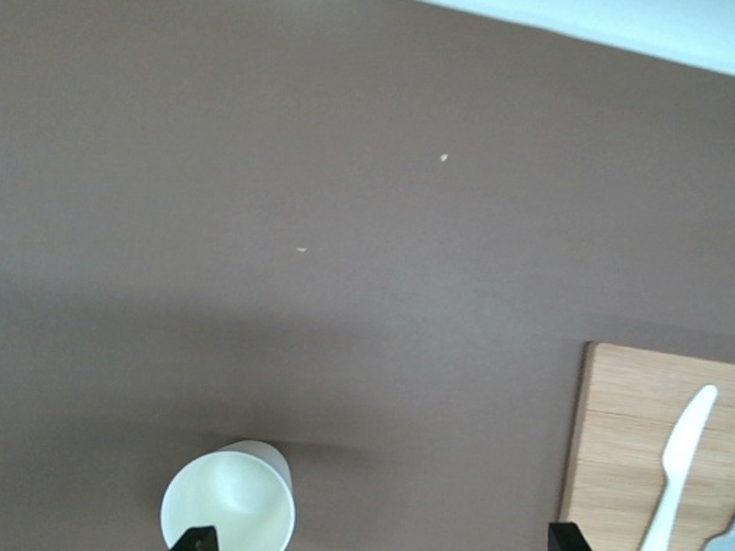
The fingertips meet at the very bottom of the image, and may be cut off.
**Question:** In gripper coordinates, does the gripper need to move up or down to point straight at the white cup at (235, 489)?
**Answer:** It's down in the gripper's frame.

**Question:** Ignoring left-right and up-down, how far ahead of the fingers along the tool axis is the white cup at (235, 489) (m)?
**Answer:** Approximately 0.230 metres.

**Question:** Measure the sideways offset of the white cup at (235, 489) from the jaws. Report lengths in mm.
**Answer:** Approximately 120 millimetres left.

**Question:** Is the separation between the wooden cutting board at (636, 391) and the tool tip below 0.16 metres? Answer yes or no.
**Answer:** no

